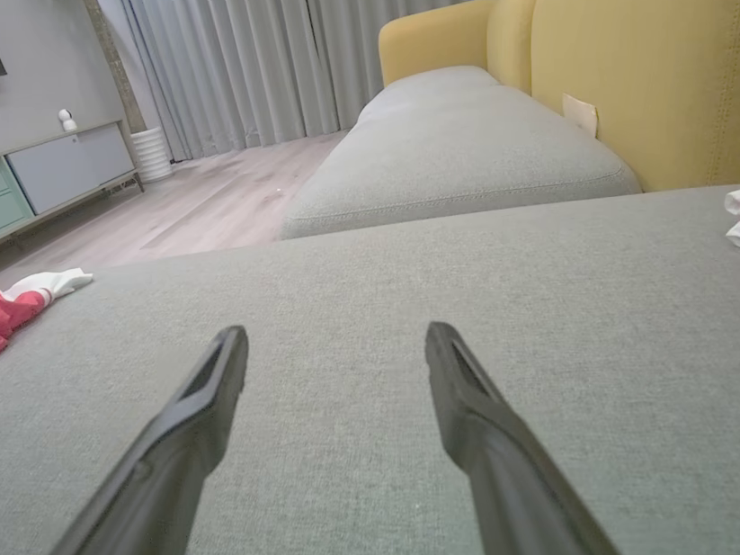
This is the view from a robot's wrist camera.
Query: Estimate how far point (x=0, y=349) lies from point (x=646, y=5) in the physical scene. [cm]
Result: Approx. 90.3 cm.
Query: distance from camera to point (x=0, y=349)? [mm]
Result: Approx. 369 mm.
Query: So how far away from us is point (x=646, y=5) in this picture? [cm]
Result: Approx. 66.2 cm.
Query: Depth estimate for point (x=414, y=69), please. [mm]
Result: Approx. 2791 mm.
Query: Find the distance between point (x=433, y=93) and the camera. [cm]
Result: Approx. 158.4 cm.
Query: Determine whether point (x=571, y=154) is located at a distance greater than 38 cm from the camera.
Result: Yep.
